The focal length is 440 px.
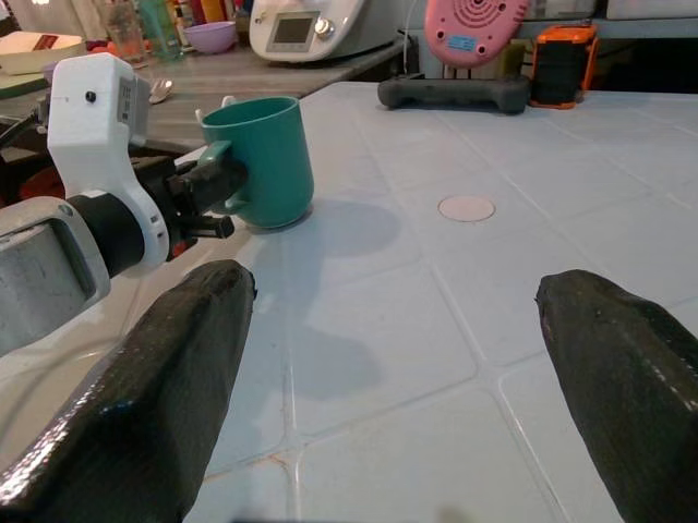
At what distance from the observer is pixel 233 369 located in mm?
90

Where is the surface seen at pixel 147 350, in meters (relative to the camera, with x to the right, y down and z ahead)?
(-0.029, 0.013, 0.063)

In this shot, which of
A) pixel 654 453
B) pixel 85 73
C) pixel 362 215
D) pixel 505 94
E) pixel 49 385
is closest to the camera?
pixel 654 453

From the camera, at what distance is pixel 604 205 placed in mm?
361

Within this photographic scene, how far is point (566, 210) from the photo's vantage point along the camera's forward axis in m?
0.361

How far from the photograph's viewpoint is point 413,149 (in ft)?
1.644

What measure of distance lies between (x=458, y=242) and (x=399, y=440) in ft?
0.571

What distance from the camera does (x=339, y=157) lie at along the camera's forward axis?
0.505 meters

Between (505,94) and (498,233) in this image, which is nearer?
(498,233)

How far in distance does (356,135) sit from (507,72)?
252mm

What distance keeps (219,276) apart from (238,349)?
17 mm

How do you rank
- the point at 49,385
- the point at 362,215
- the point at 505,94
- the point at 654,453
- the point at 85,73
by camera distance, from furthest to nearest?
1. the point at 505,94
2. the point at 362,215
3. the point at 49,385
4. the point at 85,73
5. the point at 654,453

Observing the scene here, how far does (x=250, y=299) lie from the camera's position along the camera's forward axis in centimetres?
9.9

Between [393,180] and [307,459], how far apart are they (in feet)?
0.975

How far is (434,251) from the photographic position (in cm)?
33.4

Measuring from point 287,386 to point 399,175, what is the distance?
0.879 ft

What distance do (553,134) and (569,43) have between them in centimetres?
12.1

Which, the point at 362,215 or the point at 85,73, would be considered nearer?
the point at 85,73

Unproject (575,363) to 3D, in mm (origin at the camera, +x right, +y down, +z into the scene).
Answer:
(44, 20, 84)

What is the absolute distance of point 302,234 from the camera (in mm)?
374

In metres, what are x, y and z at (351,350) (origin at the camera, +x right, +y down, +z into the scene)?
(0.003, 0.055, 0.261)

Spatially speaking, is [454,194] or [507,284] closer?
[507,284]

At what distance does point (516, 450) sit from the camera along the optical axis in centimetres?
19.9
